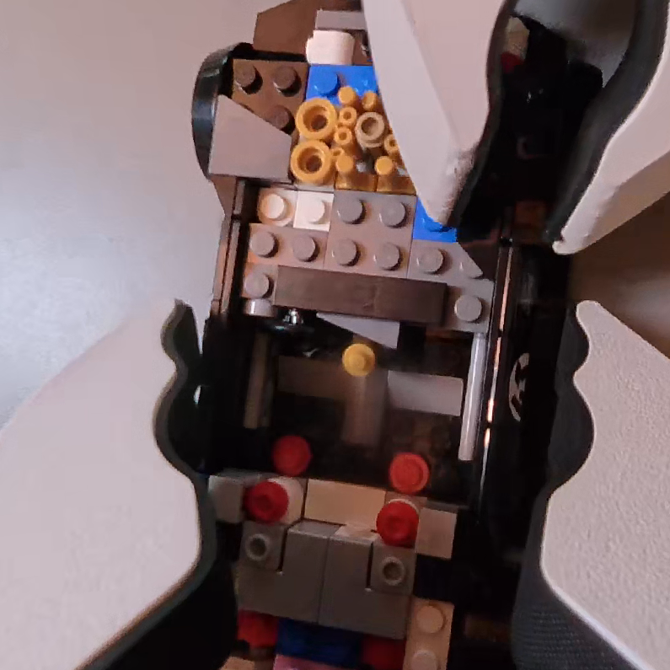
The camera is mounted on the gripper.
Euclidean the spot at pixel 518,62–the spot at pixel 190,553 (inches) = 4
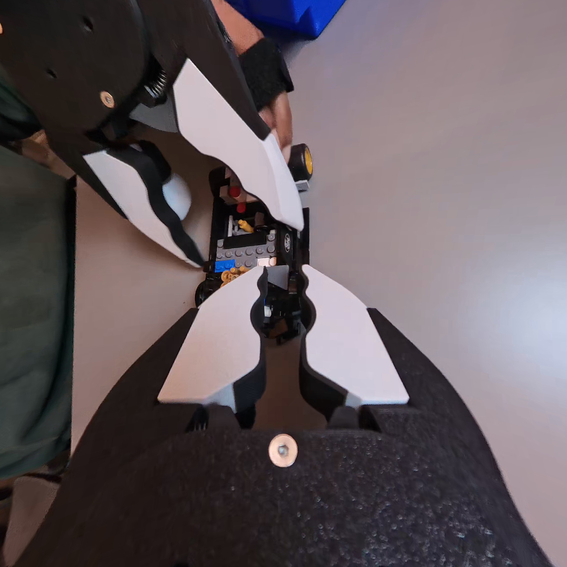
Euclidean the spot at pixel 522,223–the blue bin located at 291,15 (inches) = 8
